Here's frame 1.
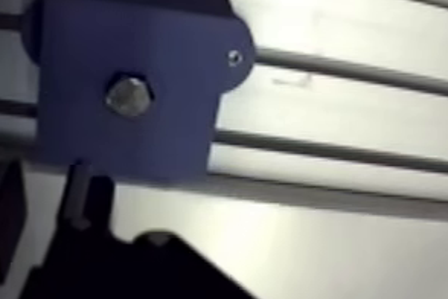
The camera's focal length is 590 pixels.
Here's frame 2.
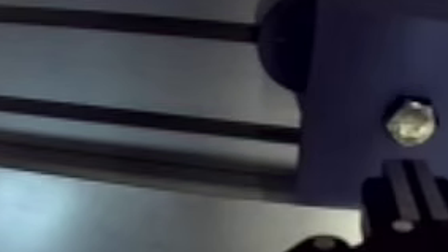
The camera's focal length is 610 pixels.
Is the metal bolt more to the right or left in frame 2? right
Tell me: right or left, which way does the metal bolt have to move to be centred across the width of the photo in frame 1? right
